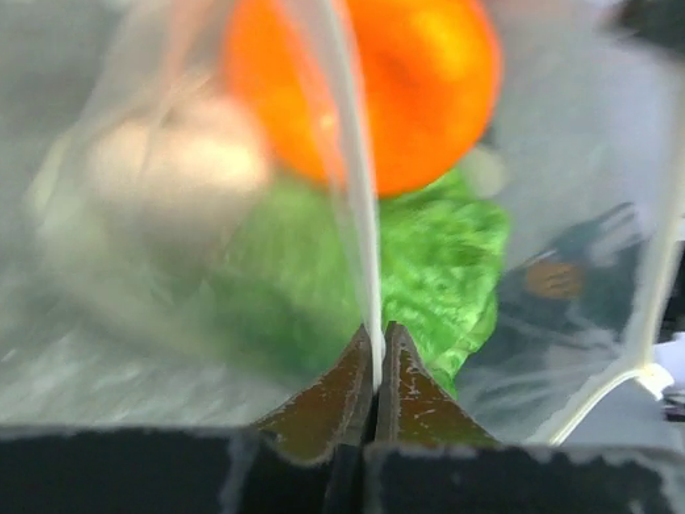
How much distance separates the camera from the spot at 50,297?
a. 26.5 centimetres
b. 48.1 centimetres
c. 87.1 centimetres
a. 26.5 centimetres
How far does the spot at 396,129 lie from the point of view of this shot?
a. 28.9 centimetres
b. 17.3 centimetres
b. 17.3 centimetres
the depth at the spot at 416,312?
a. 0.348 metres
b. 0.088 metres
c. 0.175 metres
c. 0.175 metres
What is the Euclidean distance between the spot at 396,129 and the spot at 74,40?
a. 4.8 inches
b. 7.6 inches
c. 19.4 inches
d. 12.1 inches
b. 7.6 inches
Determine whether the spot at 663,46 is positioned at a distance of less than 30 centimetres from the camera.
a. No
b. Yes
b. Yes
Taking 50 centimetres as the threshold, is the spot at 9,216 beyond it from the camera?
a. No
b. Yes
a. No
